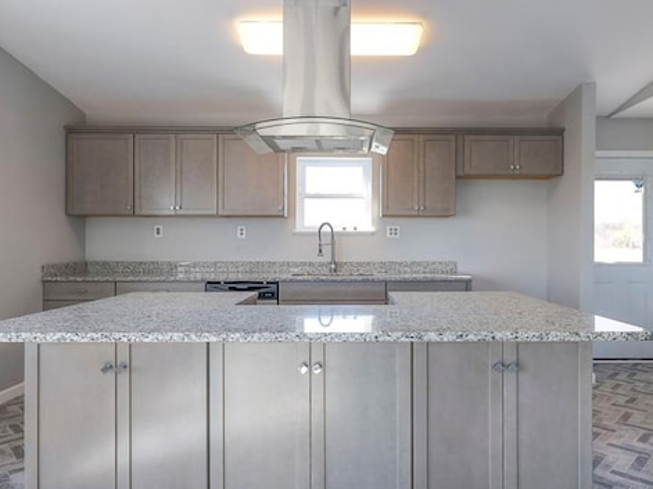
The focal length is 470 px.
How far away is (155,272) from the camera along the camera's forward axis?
4.70 m

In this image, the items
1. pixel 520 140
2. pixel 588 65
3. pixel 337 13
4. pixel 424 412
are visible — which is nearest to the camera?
pixel 424 412

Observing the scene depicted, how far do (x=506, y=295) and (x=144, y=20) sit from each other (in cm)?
296

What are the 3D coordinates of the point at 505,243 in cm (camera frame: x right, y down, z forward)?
(178, -1, 459)

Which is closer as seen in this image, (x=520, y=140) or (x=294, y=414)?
(x=294, y=414)

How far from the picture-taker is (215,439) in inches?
70.0

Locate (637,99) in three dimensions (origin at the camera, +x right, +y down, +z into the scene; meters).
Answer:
(2.73, -1.28, 4.00)

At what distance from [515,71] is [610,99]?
107cm

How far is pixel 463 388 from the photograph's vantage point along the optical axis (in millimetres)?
1747

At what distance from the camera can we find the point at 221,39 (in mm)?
3478

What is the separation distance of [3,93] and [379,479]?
3.85 meters

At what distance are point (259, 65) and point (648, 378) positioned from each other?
4.25 metres

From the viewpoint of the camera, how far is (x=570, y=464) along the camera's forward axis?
1.72 metres

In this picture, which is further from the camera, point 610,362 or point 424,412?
point 610,362

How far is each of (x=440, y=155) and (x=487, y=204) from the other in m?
0.76

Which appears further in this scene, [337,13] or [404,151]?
[404,151]

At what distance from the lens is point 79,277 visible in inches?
168

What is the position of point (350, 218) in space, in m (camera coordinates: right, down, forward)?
(0.24, -0.26, 4.68)

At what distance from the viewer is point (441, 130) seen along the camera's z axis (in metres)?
4.28

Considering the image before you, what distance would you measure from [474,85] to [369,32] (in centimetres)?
124

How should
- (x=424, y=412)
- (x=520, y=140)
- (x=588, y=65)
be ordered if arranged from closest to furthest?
(x=424, y=412), (x=588, y=65), (x=520, y=140)

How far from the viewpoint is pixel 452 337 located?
1.58 metres

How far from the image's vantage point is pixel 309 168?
185 inches
